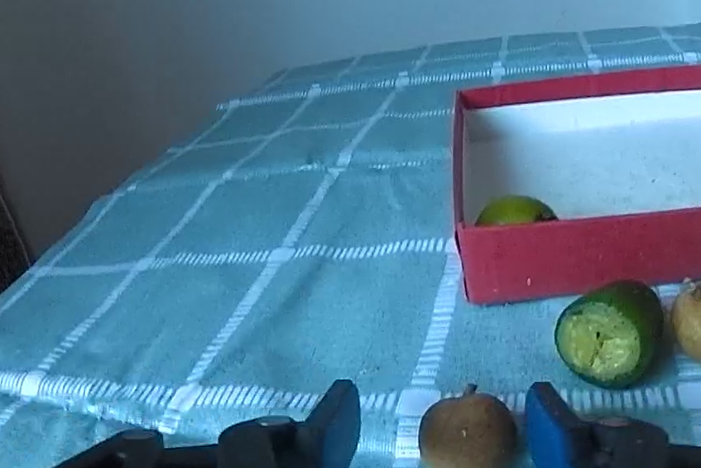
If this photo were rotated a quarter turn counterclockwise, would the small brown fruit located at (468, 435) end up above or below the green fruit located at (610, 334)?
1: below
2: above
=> 1: below
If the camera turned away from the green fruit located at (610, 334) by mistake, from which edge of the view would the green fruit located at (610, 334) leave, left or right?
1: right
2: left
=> 1: right
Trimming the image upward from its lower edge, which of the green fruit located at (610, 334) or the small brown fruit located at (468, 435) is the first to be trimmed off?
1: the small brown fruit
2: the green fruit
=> 1: the small brown fruit
